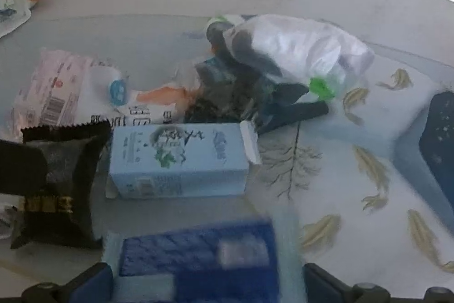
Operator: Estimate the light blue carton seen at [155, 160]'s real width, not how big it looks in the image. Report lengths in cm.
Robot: 3.9 cm
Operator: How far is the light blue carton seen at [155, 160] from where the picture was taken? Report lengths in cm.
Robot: 16.7 cm
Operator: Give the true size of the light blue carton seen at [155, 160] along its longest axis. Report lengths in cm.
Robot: 7.5 cm
